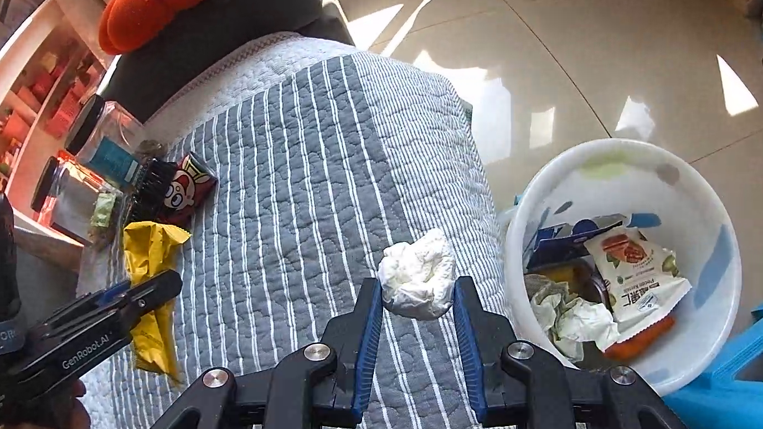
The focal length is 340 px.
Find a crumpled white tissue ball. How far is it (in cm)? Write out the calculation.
Location: (416, 280)
Edge pixels: (411, 243), (427, 320)
Span in the image = √((427 - 411)² + (320 - 243)²) = 79 px
Actual span ≈ 2.9 cm
Distance = focal length · actual span / span in the image = 340 · 2.9 / 79 = 12.5 cm
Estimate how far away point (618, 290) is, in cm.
24.7
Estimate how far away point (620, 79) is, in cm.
61.5
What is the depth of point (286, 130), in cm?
36.2
